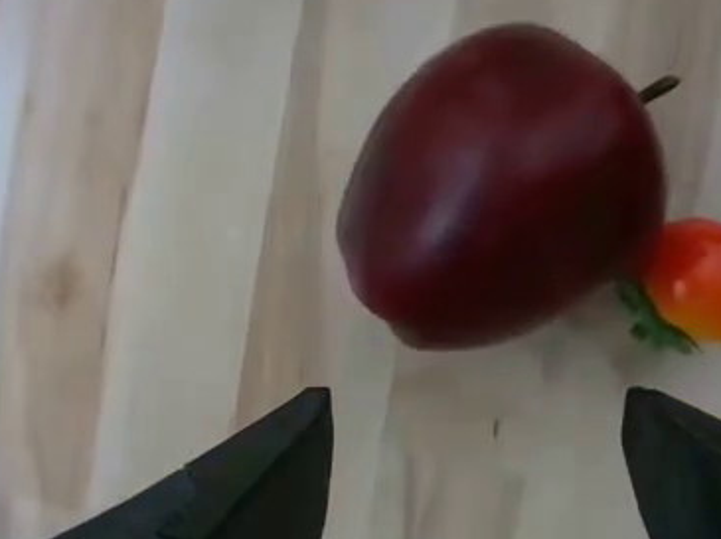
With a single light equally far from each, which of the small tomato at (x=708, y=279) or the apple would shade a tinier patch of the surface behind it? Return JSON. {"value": "the small tomato"}
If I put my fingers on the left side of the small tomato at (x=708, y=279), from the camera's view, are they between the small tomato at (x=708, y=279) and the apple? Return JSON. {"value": "yes"}
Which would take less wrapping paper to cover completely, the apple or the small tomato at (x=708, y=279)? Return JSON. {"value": "the small tomato"}
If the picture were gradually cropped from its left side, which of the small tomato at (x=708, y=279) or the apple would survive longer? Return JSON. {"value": "the small tomato"}
